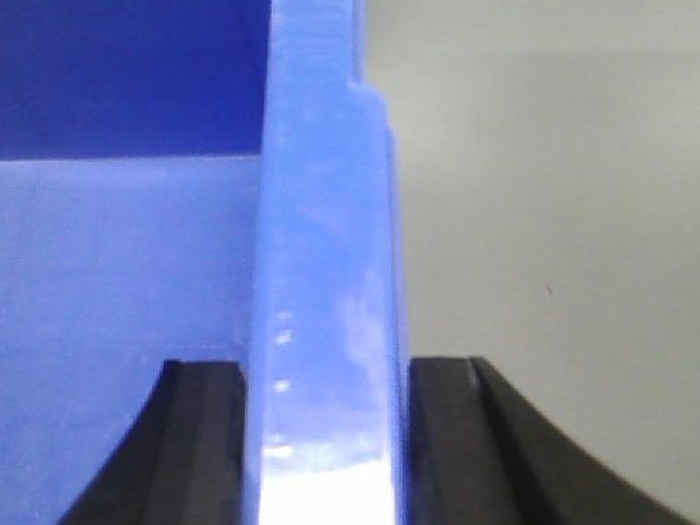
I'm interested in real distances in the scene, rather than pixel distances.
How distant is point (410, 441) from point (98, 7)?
184 mm

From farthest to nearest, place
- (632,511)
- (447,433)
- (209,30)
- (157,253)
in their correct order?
(157,253) → (209,30) → (447,433) → (632,511)

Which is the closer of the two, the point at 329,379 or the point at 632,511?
the point at 632,511

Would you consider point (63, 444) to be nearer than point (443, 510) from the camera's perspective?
No

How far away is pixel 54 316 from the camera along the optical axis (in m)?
0.282

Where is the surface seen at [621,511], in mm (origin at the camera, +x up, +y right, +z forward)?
(-25, 27, 75)

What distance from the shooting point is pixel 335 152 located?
114 mm

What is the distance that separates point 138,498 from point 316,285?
40 millimetres

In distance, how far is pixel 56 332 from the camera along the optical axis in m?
0.278

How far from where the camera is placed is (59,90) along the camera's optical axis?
0.855 feet

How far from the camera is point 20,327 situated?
0.286 meters

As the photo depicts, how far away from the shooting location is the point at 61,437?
0.882 ft

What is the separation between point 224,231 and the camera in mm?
303

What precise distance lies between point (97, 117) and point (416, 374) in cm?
21.1

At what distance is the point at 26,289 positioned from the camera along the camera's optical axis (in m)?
0.293

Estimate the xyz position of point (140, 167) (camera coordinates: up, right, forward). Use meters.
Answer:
(0.044, -0.098, 0.321)

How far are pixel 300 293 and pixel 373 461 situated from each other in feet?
0.088

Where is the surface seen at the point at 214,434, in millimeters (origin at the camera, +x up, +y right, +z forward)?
(-23, -18, 95)

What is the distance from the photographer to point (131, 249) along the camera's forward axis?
291 millimetres

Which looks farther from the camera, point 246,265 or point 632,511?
point 246,265

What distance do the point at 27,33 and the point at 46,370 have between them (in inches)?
4.96

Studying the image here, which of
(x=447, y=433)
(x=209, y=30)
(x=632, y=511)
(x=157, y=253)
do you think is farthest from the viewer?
(x=157, y=253)

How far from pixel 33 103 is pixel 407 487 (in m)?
0.237
